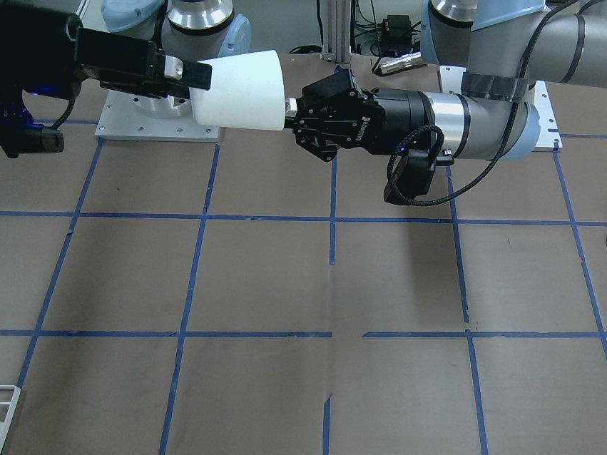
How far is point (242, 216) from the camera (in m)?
0.965
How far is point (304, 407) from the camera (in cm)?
79.1
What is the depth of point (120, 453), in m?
0.742
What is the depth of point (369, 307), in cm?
88.3
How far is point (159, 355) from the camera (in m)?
0.820
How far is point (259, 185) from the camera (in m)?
0.999
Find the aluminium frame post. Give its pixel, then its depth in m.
(337, 14), 1.092 m
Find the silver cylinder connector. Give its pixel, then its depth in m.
(408, 60), 1.185 m
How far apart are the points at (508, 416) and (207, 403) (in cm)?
47.9
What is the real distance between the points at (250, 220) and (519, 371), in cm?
56.2
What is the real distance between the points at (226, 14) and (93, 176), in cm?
41.8
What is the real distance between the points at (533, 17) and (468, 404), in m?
0.562
